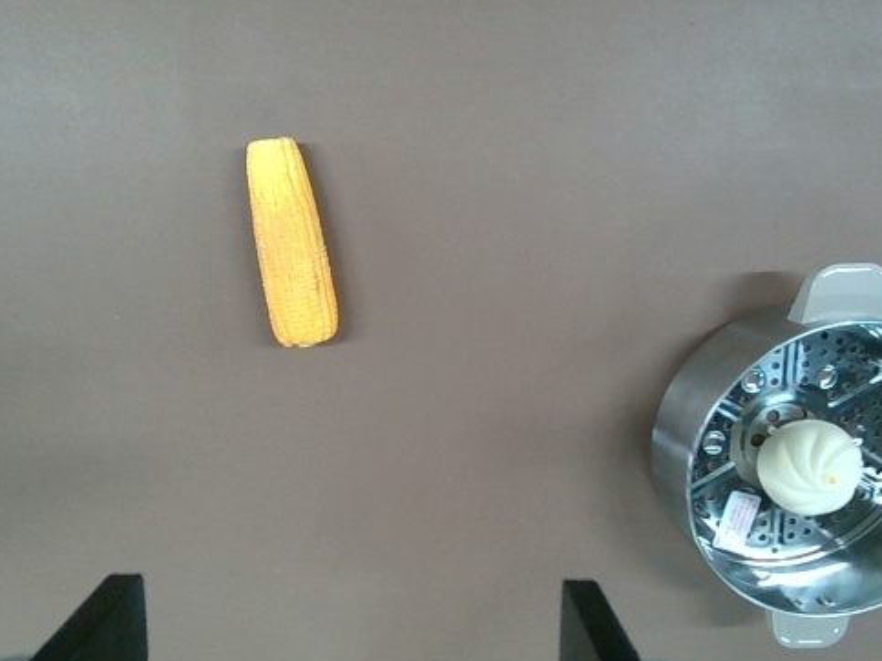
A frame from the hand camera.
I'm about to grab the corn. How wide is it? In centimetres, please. roughly 5.0cm
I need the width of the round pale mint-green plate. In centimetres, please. I can't tell, because I don't see any round pale mint-green plate.
